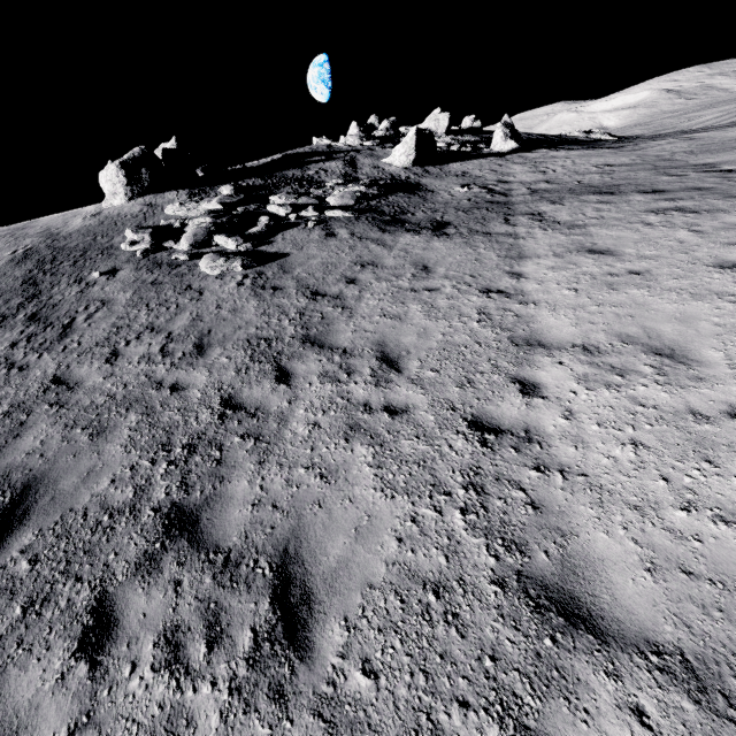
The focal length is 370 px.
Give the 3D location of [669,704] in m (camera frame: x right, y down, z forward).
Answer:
(2.10, 2.34, 2.55)

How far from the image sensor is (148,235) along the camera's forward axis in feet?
44.5

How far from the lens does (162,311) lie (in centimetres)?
959

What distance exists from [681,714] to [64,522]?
642cm

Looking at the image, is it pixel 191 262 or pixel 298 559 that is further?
pixel 191 262

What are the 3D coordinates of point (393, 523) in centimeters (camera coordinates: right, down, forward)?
(29, 172, 407)

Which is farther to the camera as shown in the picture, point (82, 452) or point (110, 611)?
point (82, 452)

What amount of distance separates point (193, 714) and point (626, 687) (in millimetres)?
3349

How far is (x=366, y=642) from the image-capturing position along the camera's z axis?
320 centimetres

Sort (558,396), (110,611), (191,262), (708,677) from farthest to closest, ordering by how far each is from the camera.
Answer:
(191,262) > (558,396) > (110,611) > (708,677)

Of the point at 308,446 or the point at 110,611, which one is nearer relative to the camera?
the point at 110,611

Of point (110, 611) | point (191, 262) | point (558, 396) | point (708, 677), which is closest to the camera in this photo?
point (708, 677)

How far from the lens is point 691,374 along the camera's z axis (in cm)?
481

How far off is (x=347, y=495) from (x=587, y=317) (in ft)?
16.9

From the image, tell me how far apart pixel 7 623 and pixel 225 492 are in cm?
234

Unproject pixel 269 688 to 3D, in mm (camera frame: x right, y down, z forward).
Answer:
(-816, 2659, 3055)

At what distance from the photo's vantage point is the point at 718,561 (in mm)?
3166

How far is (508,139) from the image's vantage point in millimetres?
26312

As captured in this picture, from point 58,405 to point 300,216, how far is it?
441 inches

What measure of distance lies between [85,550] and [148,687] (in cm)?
195

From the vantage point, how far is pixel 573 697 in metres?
2.69

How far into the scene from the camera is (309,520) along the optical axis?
4293mm

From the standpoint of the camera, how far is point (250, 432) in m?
5.71
